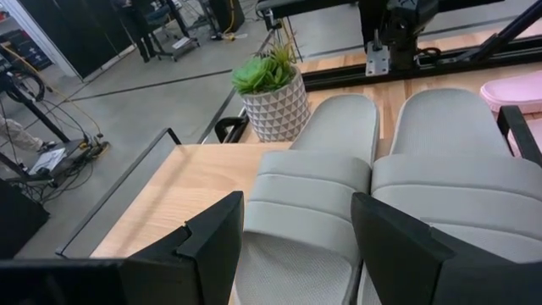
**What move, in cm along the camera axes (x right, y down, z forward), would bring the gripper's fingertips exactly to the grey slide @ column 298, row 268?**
(0.9, 6.9, 10.4)

